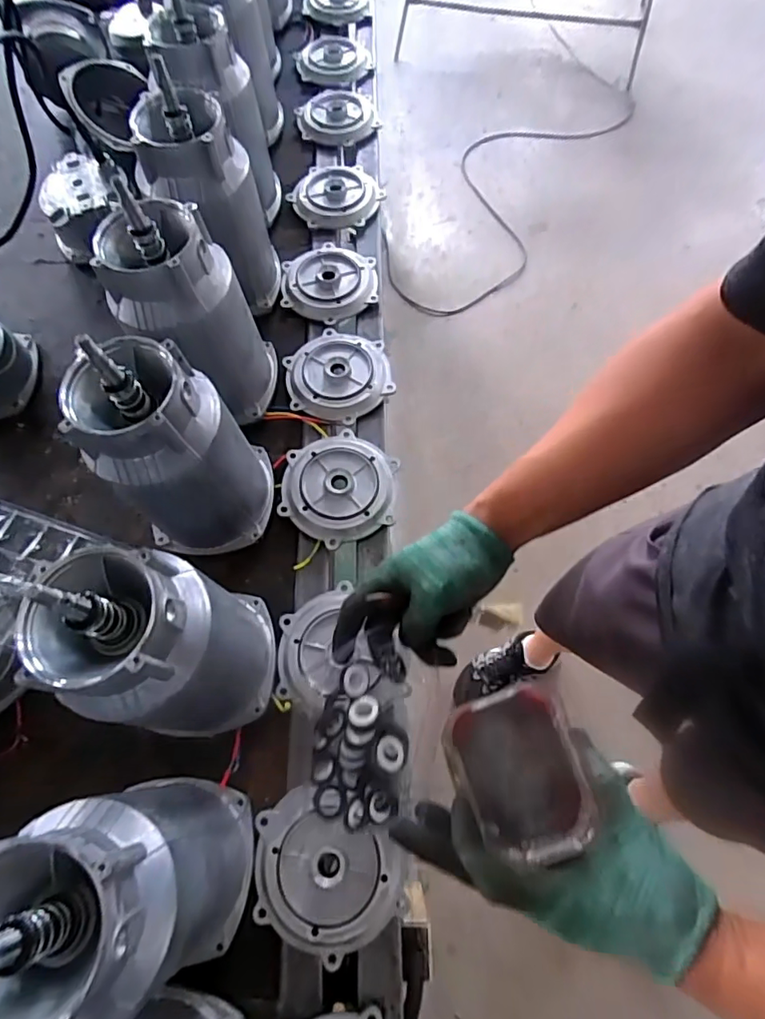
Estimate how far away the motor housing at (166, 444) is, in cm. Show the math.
Edge pixels: (76, 341), (265, 531)
True size ≈ 24.8 cm
Size in the image = sqrt((265 - 76)^2 + (531 - 341)^2) = 268 px
Focal length ≈ 530 px
Distance from the camera = focal length * true size / size in the image = 530 * 24.8 / 268 = 49.0 cm
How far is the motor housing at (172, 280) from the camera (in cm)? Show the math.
Edge pixels: (108, 177), (269, 406)
True size ≈ 28.8 cm
Size in the image = sqrt((269 - 108)^2 + (406 - 177)^2) = 280 px
Distance from the camera = focal length * true size / size in the image = 530 * 28.8 / 280 = 54.5 cm
